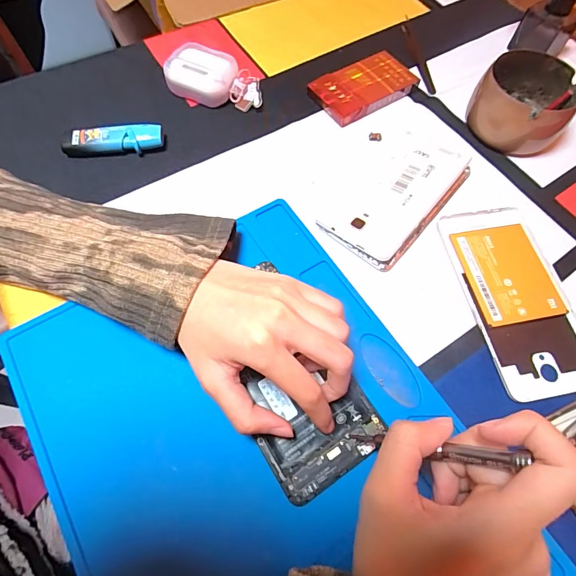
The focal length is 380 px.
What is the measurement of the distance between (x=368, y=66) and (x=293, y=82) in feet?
0.254

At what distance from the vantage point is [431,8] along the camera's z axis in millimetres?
454

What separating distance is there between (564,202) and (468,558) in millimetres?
311

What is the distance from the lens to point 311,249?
0.976ft

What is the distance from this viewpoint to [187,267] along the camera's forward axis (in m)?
0.230

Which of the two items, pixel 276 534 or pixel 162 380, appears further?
pixel 162 380

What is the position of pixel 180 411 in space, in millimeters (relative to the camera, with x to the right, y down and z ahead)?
(-68, 78, 243)

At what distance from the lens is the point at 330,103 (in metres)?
0.357

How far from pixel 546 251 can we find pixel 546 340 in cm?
7.8

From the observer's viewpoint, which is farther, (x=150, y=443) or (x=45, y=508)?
(x=45, y=508)

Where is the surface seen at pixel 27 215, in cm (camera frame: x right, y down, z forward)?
(-16.7, -4.7, 24.6)

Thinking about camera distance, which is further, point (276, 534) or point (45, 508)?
point (45, 508)

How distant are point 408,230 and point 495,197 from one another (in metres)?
0.095

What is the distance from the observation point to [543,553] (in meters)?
0.141

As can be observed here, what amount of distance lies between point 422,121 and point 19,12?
757 mm

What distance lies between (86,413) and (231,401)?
101 millimetres

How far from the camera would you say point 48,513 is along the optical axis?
1.189 feet

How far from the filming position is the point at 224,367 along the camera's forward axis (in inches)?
8.52

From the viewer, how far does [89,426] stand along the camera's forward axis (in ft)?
0.785

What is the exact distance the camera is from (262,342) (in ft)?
0.635

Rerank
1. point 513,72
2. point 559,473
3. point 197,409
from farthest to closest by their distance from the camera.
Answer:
point 513,72, point 197,409, point 559,473

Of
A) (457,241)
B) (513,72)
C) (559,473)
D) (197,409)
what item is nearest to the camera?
(559,473)

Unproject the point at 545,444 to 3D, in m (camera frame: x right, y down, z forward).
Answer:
(0.099, 0.060, 0.143)
